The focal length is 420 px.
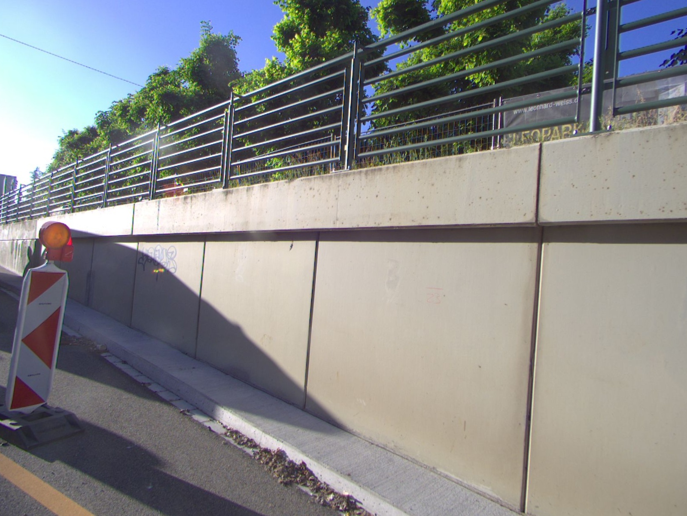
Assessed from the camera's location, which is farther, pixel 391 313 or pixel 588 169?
pixel 391 313

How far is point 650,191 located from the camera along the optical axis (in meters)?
2.28

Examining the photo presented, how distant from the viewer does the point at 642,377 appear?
7.59ft

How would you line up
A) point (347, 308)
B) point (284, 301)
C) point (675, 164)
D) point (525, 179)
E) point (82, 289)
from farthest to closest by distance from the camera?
point (82, 289)
point (284, 301)
point (347, 308)
point (525, 179)
point (675, 164)

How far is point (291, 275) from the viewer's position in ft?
13.8

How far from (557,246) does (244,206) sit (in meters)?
3.19

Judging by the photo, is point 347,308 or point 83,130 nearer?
point 347,308

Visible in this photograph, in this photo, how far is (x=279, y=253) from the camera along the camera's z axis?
4373mm

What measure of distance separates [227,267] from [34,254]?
28.1 feet

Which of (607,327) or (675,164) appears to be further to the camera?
(607,327)

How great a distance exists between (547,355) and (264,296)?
2803 mm

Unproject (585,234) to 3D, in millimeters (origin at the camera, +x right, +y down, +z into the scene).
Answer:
(1458, -131, 2562)

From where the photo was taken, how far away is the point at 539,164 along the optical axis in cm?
267

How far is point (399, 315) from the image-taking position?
3352mm

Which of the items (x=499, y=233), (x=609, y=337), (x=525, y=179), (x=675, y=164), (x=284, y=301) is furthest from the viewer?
(x=284, y=301)

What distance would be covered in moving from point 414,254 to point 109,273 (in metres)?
6.16

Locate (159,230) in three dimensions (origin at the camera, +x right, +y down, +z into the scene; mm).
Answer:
(-2611, -370, 5992)

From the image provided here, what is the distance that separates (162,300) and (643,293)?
5597 mm

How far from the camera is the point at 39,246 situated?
421 inches

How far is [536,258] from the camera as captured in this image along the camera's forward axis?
8.98 feet

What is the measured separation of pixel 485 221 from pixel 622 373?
1.16 m

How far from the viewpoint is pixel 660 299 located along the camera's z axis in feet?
7.54

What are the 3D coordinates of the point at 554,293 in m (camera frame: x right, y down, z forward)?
(1.32, 0.21, 2.64)
